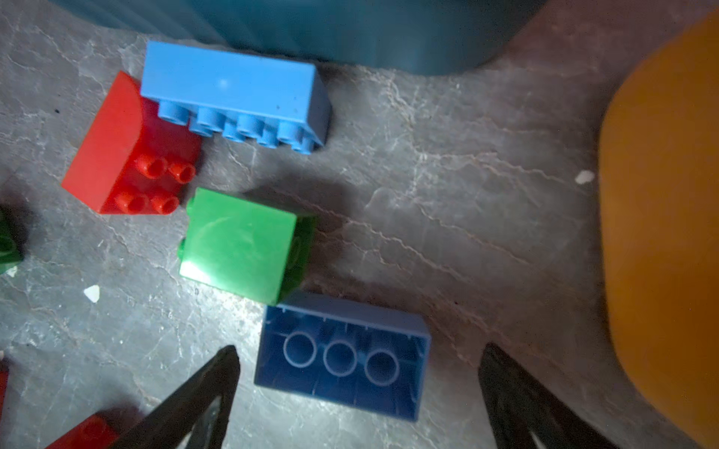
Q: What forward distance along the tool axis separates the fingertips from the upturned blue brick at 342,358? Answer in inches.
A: The upturned blue brick at 342,358 is 0.2 in ahead.
